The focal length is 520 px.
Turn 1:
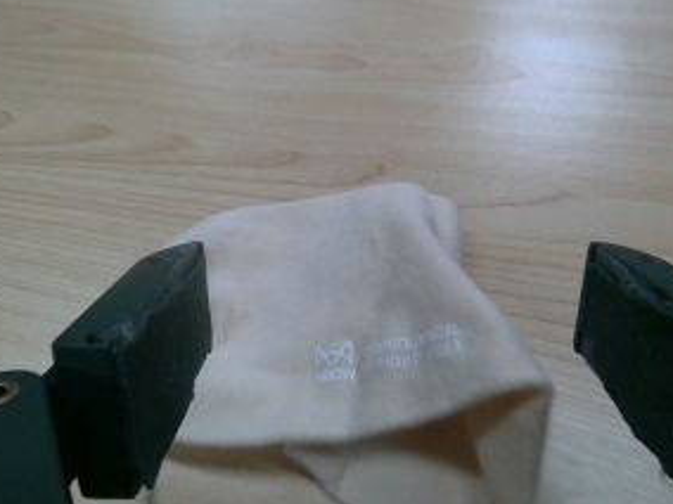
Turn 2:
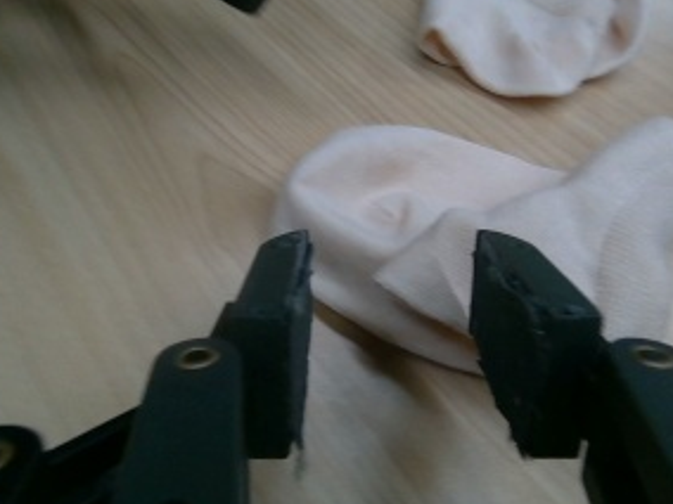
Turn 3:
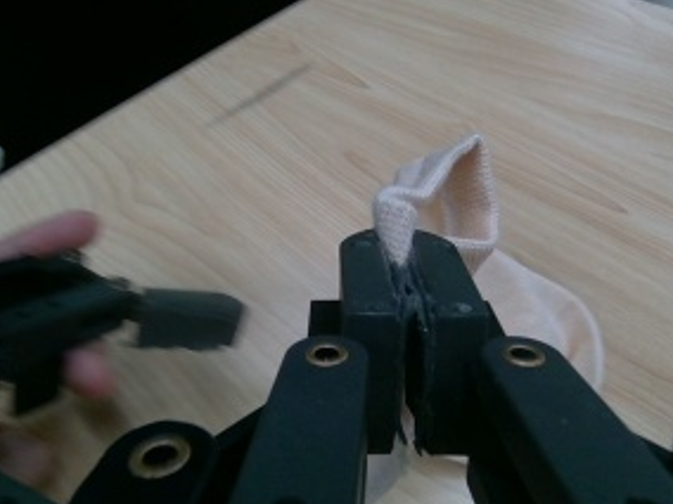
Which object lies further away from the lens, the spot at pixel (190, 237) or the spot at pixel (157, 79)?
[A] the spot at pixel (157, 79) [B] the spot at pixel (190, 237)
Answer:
A
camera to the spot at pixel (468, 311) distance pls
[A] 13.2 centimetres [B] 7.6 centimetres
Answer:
B
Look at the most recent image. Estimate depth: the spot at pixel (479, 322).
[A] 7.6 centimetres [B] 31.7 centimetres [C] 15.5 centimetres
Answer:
A
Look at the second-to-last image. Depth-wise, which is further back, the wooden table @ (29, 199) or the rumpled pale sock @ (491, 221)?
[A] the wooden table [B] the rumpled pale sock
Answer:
A
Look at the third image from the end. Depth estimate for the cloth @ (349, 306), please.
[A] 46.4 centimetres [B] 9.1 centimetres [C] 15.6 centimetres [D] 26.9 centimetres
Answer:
C
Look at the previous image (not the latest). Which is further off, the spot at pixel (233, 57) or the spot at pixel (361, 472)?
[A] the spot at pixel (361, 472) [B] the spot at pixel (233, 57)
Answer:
B
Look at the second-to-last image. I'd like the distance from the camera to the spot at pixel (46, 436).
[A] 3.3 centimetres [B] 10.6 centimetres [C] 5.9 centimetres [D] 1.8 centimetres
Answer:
B
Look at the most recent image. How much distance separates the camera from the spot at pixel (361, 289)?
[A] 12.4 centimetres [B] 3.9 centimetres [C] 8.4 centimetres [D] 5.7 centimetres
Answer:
C
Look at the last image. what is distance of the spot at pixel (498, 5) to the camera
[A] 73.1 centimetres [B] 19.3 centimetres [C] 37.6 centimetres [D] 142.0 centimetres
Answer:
C
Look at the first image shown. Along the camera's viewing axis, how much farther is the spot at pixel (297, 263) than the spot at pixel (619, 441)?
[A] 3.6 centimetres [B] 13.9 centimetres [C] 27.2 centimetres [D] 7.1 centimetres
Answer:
A
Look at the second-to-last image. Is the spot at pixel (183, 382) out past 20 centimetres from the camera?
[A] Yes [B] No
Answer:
B
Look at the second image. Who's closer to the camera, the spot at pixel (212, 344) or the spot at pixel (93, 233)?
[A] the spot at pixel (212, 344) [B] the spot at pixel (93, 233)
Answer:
A
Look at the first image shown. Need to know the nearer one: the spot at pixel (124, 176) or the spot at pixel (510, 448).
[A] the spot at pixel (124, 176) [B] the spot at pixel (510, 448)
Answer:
B
